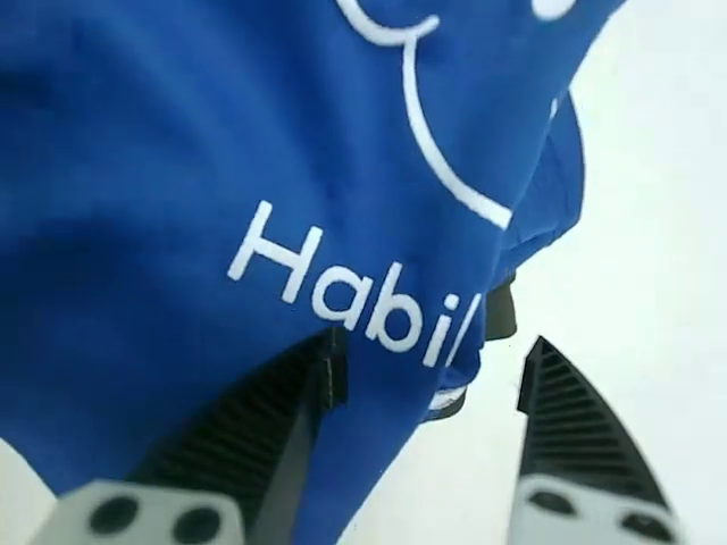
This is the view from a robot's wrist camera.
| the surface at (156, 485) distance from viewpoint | 81 millimeters. |
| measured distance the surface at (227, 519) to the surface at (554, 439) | 56 millimeters. |
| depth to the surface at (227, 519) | 72 millimeters. |
